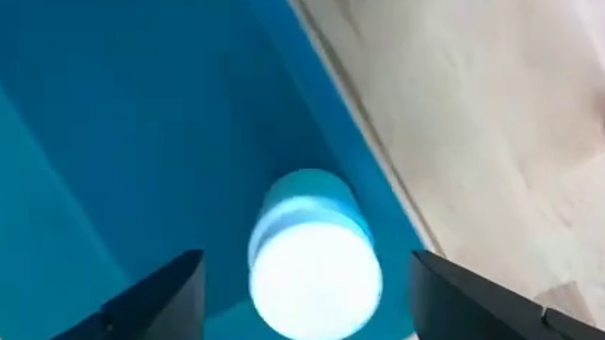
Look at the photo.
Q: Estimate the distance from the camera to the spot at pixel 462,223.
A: Around 19.7 centimetres.
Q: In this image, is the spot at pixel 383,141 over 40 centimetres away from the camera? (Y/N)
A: N.
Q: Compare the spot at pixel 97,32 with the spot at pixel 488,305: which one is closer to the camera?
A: The spot at pixel 488,305.
